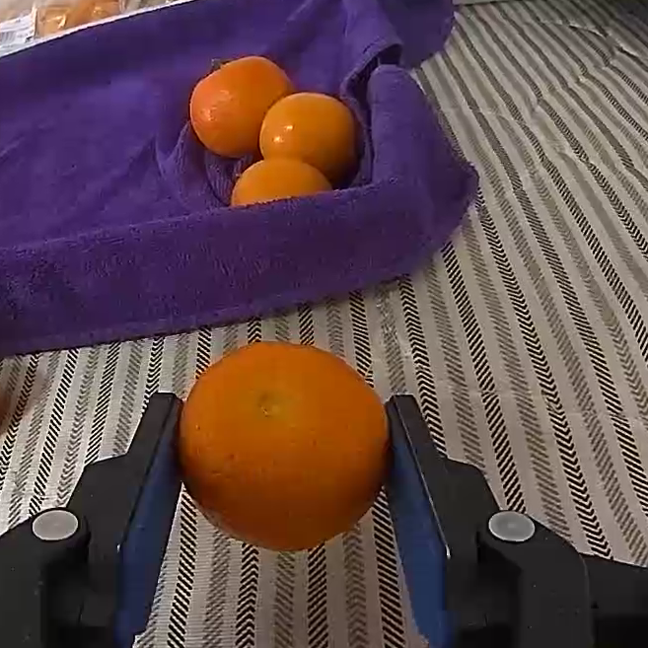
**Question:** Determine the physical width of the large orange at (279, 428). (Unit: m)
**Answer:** 0.037 m

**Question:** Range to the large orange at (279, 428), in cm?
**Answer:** 10.0 cm

